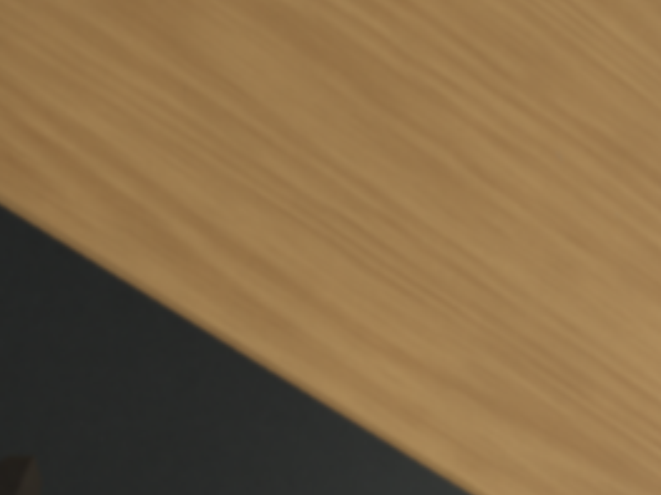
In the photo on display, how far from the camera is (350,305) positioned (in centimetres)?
28.5

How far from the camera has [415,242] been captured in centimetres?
28.4

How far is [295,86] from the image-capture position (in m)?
0.279

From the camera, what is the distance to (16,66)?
0.276 metres

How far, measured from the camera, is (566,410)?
0.952ft

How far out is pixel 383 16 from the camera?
0.278m

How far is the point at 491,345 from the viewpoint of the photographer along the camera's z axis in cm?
28.7
